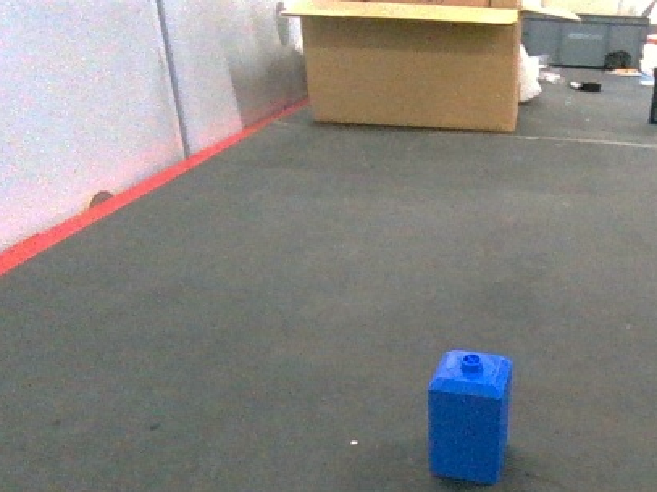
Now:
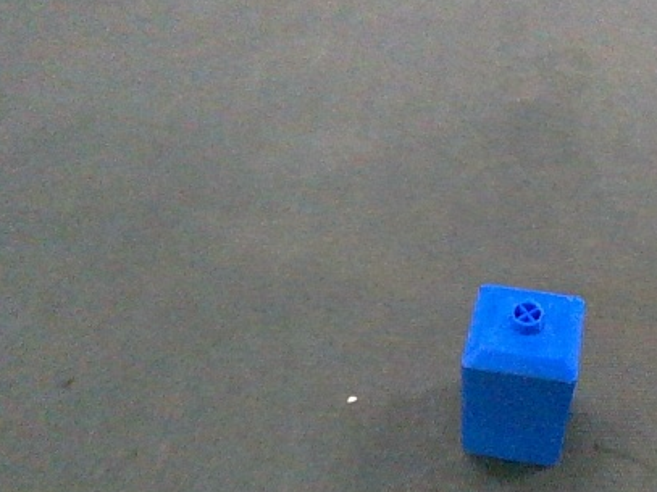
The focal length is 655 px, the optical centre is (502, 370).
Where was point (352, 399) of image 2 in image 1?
[354, 442]
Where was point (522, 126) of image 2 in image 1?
[494, 296]
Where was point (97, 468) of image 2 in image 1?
[170, 475]
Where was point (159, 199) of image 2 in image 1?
[229, 330]
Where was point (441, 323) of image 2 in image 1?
[422, 403]
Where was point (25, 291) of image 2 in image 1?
[129, 378]
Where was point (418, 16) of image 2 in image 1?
[426, 233]
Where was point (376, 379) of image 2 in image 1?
[373, 432]
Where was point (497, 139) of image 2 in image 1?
[475, 303]
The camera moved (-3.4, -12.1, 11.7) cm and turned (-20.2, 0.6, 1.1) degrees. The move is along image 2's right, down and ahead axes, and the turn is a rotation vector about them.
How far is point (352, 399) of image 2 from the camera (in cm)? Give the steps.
Same point in image 1: (354, 442)
Lens distortion: small
Without the rotation = (354, 442) rotated by (20.2, -0.6, -1.1) degrees = (342, 211)
Parallax in y = 211 - 399 = -188 px
Pixels from centre = 211 - 370 = -159 px
Depth = (focal length · move down - pixels from centre · move ahead) / parallax = (655 · (-12.1) - (-159) · 11.7) / (-188) = (-7925.5 - (-1860.3)) / (-188) = -6065.2 / (-188) = 32.3 cm
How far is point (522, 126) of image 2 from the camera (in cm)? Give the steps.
Same point in image 1: (494, 296)
Lens distortion: small
Without the rotation = (494, 296) rotated by (20.2, -0.6, -1.1) degrees = (482, 42)
Parallax in y = 42 - 126 = -84 px
Pixels from centre = 42 - 370 = -328 px
Depth = (focal length · move down - pixels from centre · move ahead) / parallax = (655 · (-12.1) - (-328) · 11.7) / (-84) = (-7925.5 - (-3837.6)) / (-84) = -4087.9 / (-84) = 48.7 cm
